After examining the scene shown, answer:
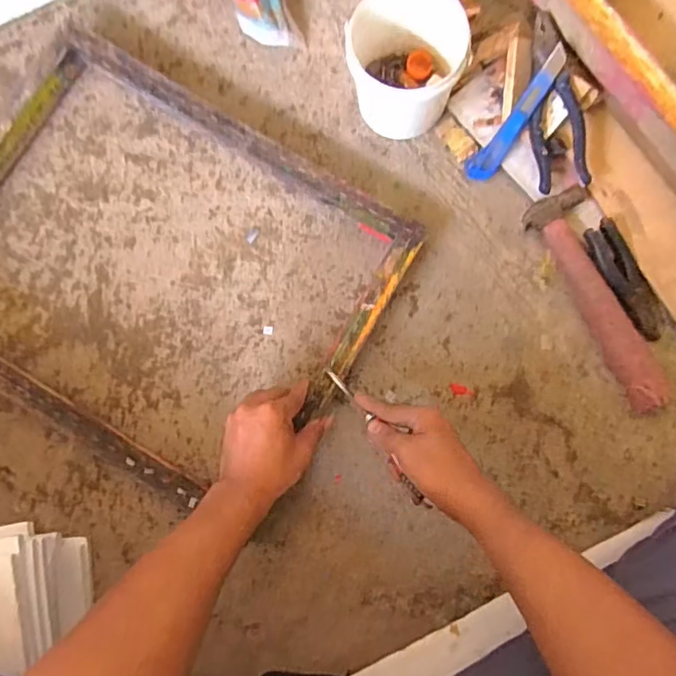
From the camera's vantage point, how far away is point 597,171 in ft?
2.055

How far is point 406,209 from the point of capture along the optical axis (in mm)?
653

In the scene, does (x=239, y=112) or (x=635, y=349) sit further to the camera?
(x=239, y=112)

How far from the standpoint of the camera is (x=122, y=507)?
24.07 inches

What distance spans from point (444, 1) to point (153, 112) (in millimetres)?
356

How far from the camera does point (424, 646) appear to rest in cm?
54.5

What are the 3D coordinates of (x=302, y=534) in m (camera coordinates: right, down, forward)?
(-0.039, 0.217, 0.607)

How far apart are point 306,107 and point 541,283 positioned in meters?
0.352

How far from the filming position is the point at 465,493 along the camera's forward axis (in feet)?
1.488

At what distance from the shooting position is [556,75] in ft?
1.918

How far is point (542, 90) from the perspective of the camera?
1.952ft

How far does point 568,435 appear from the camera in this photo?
60.4cm

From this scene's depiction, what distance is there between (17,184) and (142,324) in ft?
0.751

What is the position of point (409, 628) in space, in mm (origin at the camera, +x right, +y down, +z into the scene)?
(78, 313, 589)

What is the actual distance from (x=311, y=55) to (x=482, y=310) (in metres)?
0.377

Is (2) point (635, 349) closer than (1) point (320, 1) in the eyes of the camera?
Yes

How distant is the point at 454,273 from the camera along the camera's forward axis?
64.0cm

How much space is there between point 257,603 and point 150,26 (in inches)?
27.19

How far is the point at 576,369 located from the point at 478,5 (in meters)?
0.452

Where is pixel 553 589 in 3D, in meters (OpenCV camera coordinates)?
(0.151, 0.176, 0.380)
